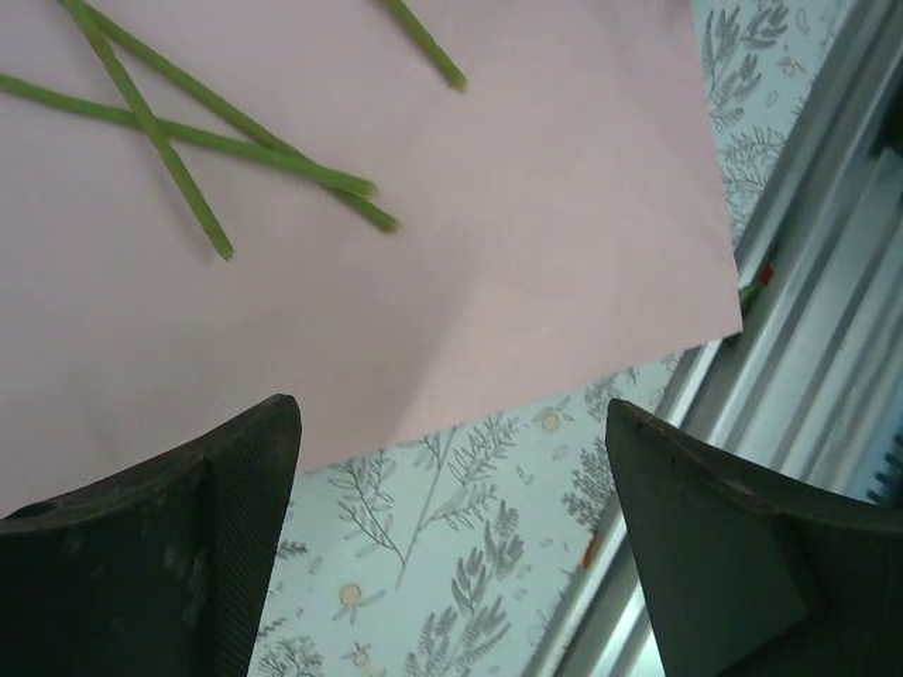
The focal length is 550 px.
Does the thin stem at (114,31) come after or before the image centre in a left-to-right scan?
before
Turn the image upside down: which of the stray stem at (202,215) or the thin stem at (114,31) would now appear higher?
the stray stem
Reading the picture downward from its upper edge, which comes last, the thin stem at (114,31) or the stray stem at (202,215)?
the stray stem
